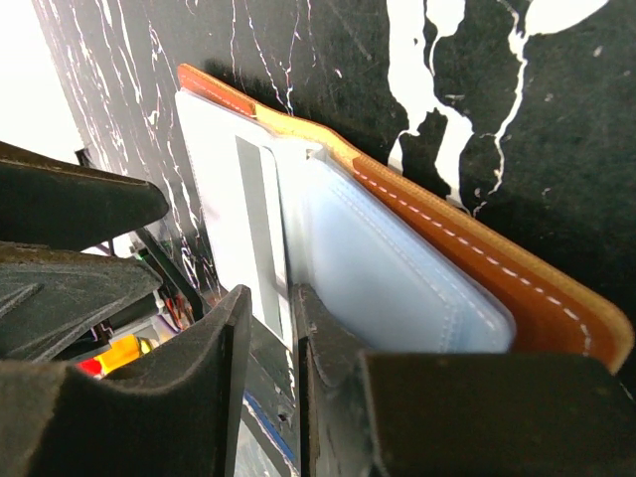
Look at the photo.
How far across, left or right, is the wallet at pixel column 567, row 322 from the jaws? right by 46 millimetres
